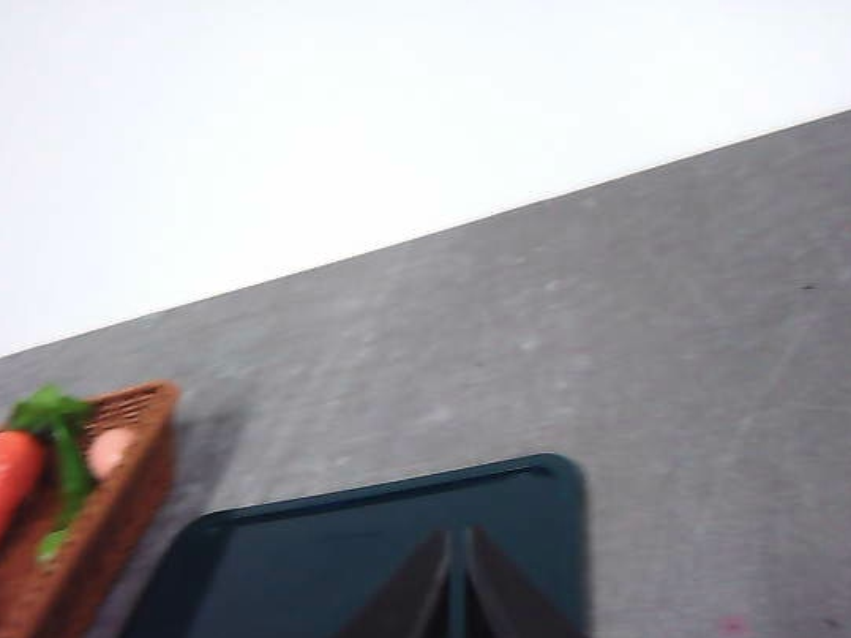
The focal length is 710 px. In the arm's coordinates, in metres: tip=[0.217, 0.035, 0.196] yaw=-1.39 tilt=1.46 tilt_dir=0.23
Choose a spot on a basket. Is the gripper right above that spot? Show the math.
Basket: pixel (32, 611)
Going straight down, the gripper lands: below the picture
Offset right in the picture ≈ -0.275 m
Offset up in the picture ≈ 0.170 m
Picture right, in the arm's axes = (cos(yaw), sin(yaw)) = (cos(-1.39), sin(-1.39)) = (0.180, -0.984)
Picture up, in the arm's axes = (-sin(yaw), cos(yaw)) = (0.984, 0.180)
Move = offset right * picture right + offset up * picture up = -0.275 * (0.180, -0.984) + 0.170 * (0.984, 0.180) = (0.118, 0.301) m
Target = tip + move = (0.217, 0.035) + (0.118, 0.301) = (0.335, 0.336) m
Distance to move = sqrt(0.118^2 + 0.301^2) = 0.323 m
Lined up (within 0.02 m)? 0.323 >= 0.02, so no
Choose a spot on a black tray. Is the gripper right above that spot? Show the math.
Black tray: pixel (256, 585)
Going straight down, the gripper lands: below the picture
Offset right in the picture ≈ -0.187 m
Offset up in the picture ≈ 0.209 m
Picture right, in the arm's axes = (cos(yaw), sin(yaw)) = (cos(-1.39), sin(-1.39)) = (0.180, -0.984)
Picture up, in the arm's axes = (-sin(yaw), cos(yaw)) = (0.984, 0.180)
Move = offset right * picture right + offset up * picture up = -0.187 * (0.180, -0.984) + 0.209 * (0.984, 0.180) = (0.172, 0.222) m
Target = tip + move = (0.217, 0.035) + (0.172, 0.222) = (0.389, 0.257) m
Distance to move = sqrt(0.172^2 + 0.222^2) = 0.281 m
Lined up (within 0.02 m)? 0.281 >= 0.02, so no
